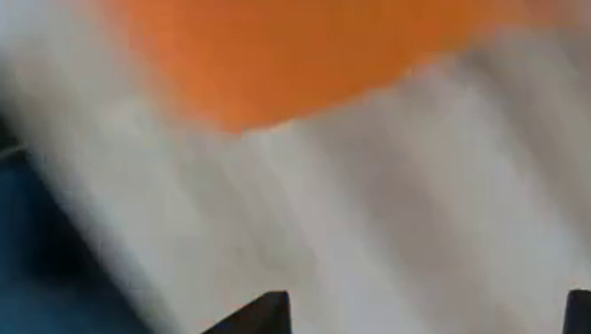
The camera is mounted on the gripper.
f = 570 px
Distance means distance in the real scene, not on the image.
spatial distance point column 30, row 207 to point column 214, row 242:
15.3 centimeters.
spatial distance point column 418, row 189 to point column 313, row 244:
7.5 centimeters.
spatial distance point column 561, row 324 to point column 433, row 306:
6.9 centimeters.
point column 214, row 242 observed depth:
36.6 centimeters.
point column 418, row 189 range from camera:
29.2 centimeters.
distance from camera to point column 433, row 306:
30.5 centimeters.
